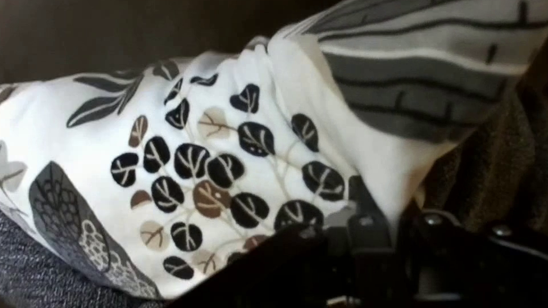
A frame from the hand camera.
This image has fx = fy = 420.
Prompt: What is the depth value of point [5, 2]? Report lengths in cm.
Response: 49.7

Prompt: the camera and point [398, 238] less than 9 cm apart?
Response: No.

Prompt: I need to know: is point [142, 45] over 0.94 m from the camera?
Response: No.

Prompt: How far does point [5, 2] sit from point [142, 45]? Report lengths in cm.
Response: 15.3

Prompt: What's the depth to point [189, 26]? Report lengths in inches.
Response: 20.3

